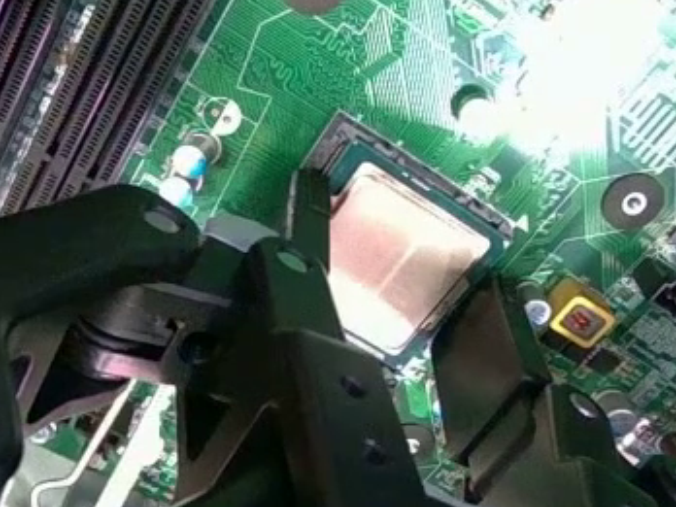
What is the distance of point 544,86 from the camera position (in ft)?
0.47

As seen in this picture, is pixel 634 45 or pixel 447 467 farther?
pixel 447 467

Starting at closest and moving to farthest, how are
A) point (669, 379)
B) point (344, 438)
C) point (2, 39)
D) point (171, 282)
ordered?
point (344, 438) → point (171, 282) → point (2, 39) → point (669, 379)

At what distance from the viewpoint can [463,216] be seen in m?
0.15

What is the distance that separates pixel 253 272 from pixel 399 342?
0.06 m

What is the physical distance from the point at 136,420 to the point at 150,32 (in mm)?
81

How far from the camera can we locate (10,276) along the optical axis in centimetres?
8.4

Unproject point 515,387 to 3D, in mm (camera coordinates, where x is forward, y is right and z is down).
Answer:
(126, 29, 22)

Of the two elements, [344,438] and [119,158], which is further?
[119,158]

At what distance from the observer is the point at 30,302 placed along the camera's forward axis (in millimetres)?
83

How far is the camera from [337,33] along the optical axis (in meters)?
0.14

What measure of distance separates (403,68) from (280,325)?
0.07 m

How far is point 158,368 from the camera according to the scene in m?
0.11

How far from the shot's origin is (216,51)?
14.1 cm

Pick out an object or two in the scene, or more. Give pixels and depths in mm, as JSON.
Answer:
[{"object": "cpu", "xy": [393, 255], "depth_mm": 153}]

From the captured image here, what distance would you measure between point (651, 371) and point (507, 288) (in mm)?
50

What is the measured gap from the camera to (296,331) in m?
0.10

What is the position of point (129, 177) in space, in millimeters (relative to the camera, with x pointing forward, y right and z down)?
(153, -41, -15)
